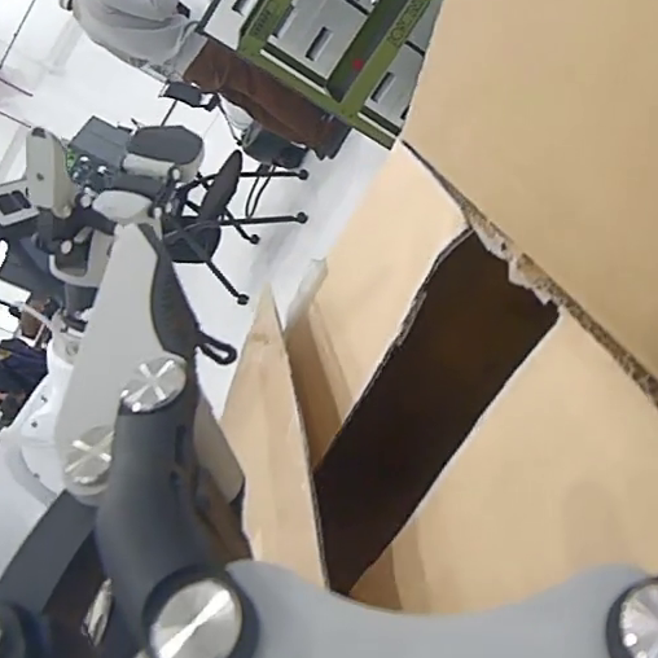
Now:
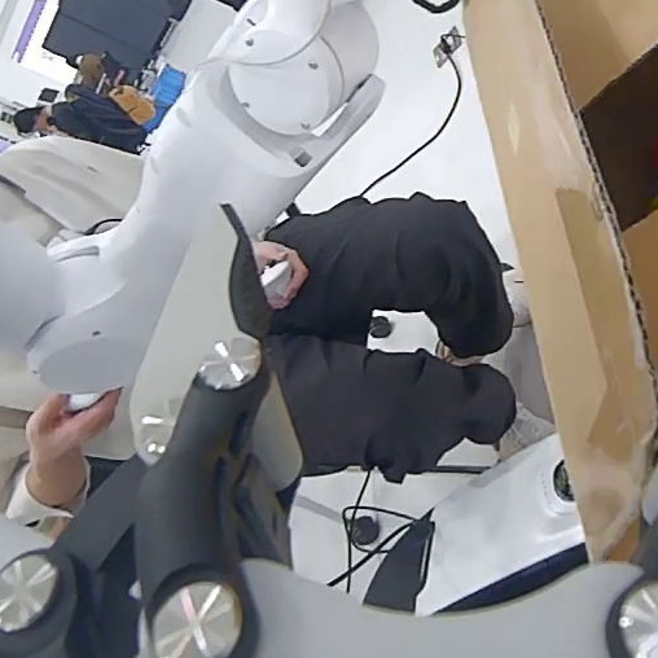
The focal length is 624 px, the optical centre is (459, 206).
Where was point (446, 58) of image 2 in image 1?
hidden
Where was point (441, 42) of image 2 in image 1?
hidden
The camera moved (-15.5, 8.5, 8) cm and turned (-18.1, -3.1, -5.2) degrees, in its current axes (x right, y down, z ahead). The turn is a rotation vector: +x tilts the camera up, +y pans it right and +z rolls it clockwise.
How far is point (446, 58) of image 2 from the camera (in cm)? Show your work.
In image 1: hidden, so can't triangulate
Depth by eye ~ 200.5 cm
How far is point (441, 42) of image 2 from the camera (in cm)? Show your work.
In image 1: hidden, so can't triangulate
Depth by eye ~ 205.9 cm
